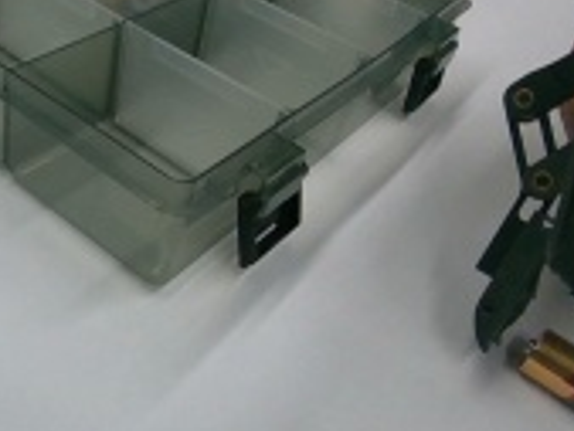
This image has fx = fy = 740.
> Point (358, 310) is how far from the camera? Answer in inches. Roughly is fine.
I'd say 9 in.
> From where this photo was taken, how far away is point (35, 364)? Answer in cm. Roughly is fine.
It's 18 cm away.
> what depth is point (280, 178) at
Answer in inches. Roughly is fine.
Estimated at 8 in.
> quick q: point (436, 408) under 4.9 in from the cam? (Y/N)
N.
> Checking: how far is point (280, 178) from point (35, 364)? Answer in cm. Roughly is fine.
They're about 8 cm apart.
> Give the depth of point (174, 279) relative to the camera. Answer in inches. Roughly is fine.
8 in or so.
